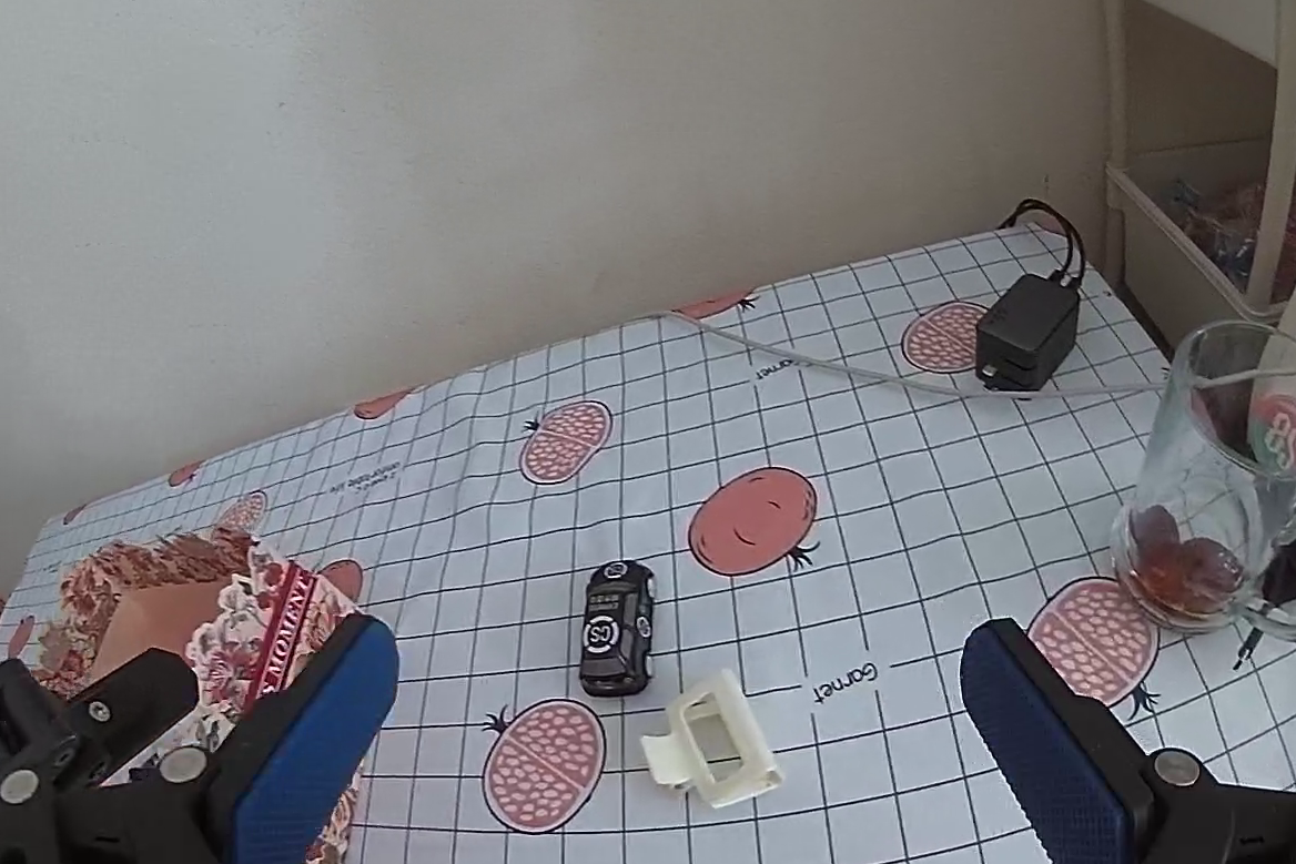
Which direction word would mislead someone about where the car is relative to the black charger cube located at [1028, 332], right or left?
right
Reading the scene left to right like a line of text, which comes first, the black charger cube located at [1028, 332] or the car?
the car
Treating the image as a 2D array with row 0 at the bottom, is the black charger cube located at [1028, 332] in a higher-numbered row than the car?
yes
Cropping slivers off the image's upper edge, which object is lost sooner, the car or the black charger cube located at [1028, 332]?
the black charger cube
